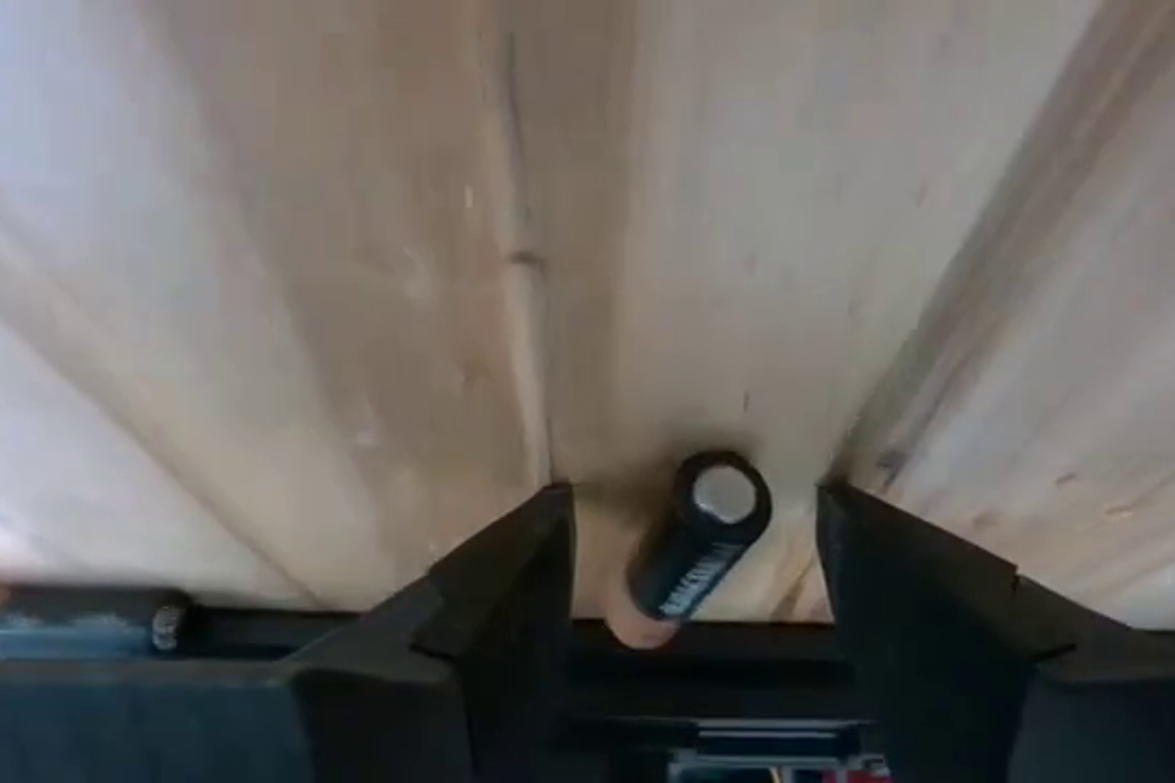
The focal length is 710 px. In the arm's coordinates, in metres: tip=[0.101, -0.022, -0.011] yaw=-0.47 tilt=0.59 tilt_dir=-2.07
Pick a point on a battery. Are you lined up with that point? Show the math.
Battery: pixel (692, 552)
Where the gripper would land: (708, 520)
Error right in the picture ≈ -0.003 m
Error up in the picture ≈ 0.004 m
Picture right, in the arm's axes = (cos(yaw), sin(yaw)) = (cos(-0.47), sin(-0.47)) = (0.892, -0.453)
Picture up, in the arm's axes = (-sin(yaw), cos(yaw)) = (0.453, 0.892)
Move = error right × picture right + error up × picture up = -0.003 × (0.892, -0.453) + 0.004 × (0.453, 0.892) = (-0.001, 0.005) m
Target = tip + move = (0.101, -0.022) + (-0.001, 0.005) = (0.100, -0.017) m
Length of the move = √((-0.001)² + 0.005²) = 0.005 m
Lined up (within 0.02 m)? 0.005 < 0.02, so yes
